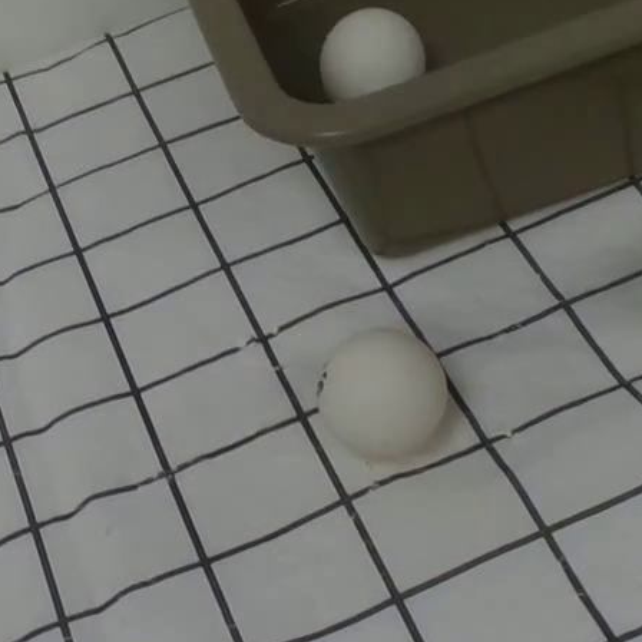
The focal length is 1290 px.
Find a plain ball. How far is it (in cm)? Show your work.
Position in the image: (381, 400)
Endpoints: (338, 348), (429, 439)
Apparent span = √((429 − 338)² + (439 − 348)²) = 129 px
True span ≈ 3.9 cm
Distance = focal length × true span / apparent span = 1290 × 3.9 / 129 = 39.0 cm
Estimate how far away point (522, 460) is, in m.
0.398
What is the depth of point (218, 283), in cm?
46.7
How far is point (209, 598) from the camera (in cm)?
38.9
